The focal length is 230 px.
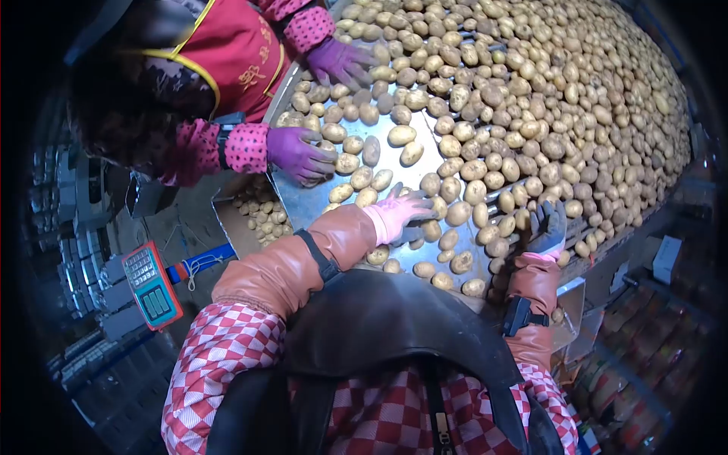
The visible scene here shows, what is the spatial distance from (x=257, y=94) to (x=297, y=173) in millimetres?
238

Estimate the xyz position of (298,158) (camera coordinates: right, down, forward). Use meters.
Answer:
(-0.156, -0.134, 0.421)

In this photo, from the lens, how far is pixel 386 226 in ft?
1.367

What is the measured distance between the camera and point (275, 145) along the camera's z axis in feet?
1.311

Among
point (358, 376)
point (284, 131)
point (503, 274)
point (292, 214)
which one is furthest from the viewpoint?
point (292, 214)

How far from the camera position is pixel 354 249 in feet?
1.229

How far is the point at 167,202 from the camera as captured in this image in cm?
153.9

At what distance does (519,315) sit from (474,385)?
24.7cm

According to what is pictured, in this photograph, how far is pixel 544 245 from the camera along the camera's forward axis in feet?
1.206

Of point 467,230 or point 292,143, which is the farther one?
point 467,230

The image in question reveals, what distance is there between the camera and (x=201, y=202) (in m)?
1.461

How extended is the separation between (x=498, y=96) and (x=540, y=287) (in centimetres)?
41.6

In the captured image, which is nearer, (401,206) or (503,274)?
(401,206)

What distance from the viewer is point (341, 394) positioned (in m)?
0.138

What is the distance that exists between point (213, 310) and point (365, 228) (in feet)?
0.860

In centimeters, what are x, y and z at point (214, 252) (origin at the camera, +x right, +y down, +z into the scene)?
(-66.2, 10.1, 76.2)

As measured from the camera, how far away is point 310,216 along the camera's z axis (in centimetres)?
56.4

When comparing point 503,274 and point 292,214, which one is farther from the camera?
point 292,214

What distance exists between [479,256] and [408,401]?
488mm

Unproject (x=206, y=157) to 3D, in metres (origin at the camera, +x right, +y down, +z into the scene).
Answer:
(-0.327, -0.133, 0.335)

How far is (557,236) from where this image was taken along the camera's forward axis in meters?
0.360

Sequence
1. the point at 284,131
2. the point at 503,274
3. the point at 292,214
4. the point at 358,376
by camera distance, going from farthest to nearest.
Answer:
the point at 292,214 > the point at 503,274 > the point at 284,131 > the point at 358,376

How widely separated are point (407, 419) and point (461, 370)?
0.232 feet
